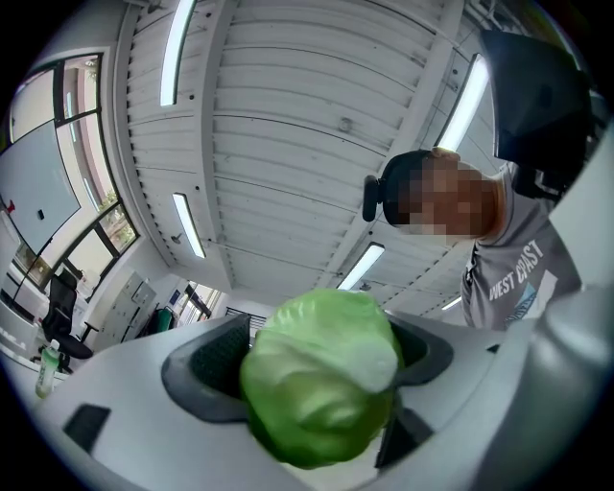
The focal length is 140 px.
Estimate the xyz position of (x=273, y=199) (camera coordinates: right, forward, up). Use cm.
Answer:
(-44.8, 173.0, 57.7)

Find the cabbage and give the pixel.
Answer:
(320,380)

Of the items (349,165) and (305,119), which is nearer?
(305,119)

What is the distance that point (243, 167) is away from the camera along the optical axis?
4.791ft

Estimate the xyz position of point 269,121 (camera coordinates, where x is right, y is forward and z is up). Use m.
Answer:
(-0.394, 1.118, 1.209)

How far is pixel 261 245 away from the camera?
2331 millimetres

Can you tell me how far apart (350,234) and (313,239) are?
55.0cm

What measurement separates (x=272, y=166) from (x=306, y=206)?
2.015 feet

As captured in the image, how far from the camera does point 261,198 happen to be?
172.5cm

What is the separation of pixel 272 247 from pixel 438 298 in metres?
4.603

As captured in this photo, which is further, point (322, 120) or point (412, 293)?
point (412, 293)

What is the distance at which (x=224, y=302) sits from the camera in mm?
7117

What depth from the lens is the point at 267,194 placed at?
1.680 meters

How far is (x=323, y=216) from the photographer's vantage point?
1831 mm

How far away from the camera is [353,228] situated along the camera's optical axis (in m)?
1.813

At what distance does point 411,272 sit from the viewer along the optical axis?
2.487m

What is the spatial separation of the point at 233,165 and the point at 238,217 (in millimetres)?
746

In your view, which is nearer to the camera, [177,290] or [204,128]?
[204,128]
